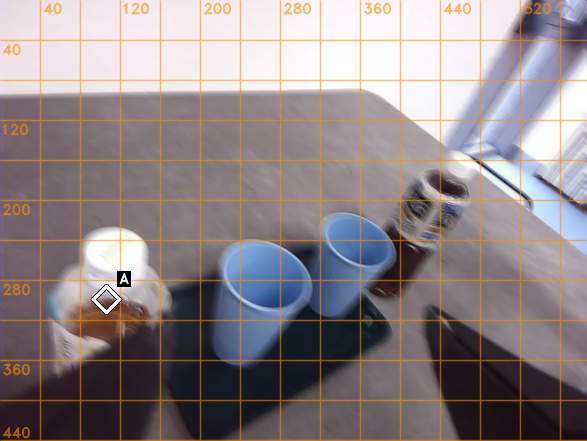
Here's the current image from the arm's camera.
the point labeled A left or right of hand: left
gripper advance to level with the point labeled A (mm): 87
